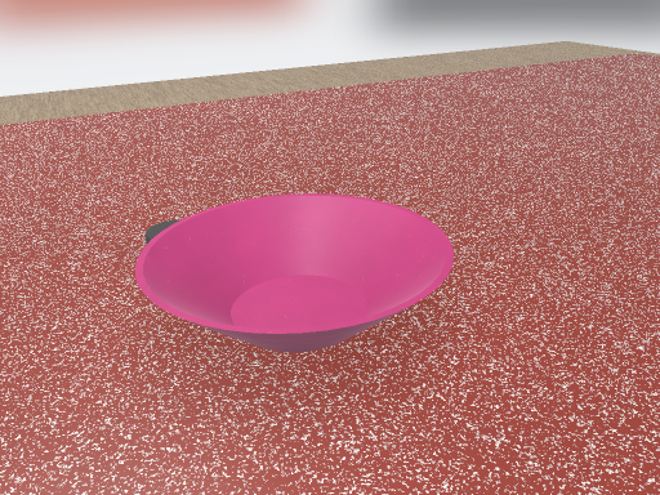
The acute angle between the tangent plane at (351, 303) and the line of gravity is 90 deg.
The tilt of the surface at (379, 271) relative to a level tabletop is 42 deg.
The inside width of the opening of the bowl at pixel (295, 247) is 0.139 m.
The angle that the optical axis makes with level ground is 25 deg.
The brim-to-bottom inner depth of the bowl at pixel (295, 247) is 0.032 m.
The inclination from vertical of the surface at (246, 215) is 47 deg.
